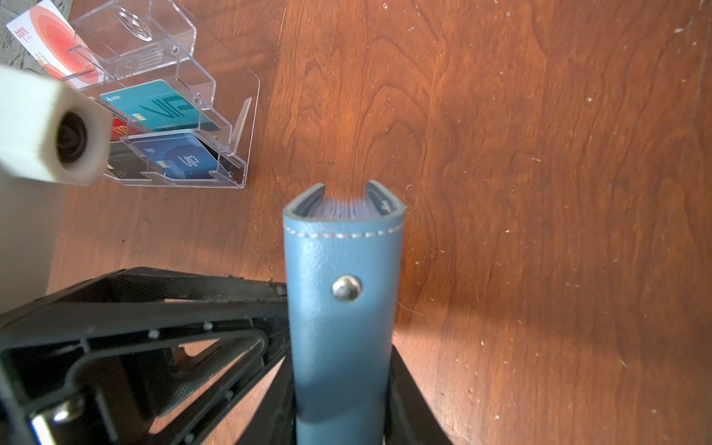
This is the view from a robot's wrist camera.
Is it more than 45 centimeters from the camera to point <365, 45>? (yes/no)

no

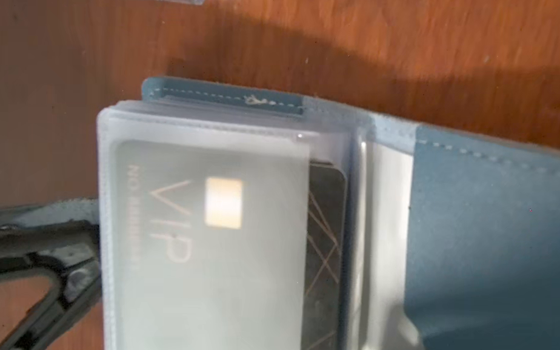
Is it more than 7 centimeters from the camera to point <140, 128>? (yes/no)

yes

